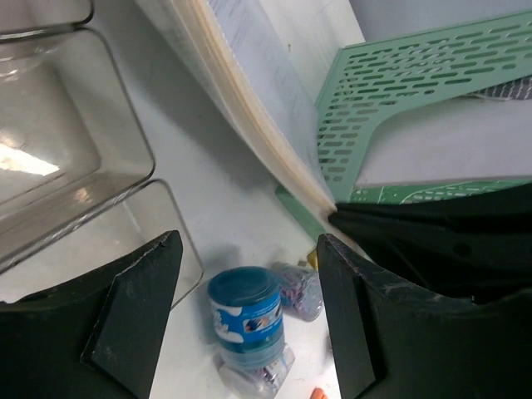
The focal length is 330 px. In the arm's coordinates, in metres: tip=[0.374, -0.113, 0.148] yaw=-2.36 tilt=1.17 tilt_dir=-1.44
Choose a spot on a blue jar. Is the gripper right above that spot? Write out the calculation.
Blue jar: pixel (244, 295)
Where the gripper would land: (102, 220)
Error right in the image ≈ 0.094 m
Error up in the image ≈ -0.069 m
Image right, in the arm's axes = (cos(yaw), sin(yaw)) = (cos(-2.36), sin(-2.36)) = (-0.710, -0.704)
Image up, in the arm's axes = (-sin(yaw), cos(yaw)) = (0.704, -0.710)
Move = error right · image right + error up · image up = 0.094 · (-0.710, -0.704) + (-0.069) · (0.704, -0.710) = (-0.115, -0.017) m
Target = tip + move = (0.374, -0.113) + (-0.115, -0.017) = (0.259, -0.130) m
Distance to move = √((-0.115)² + (-0.017)²) = 0.116 m
Lined up (within 0.02 m)? 0.116 ≥ 0.02, so no
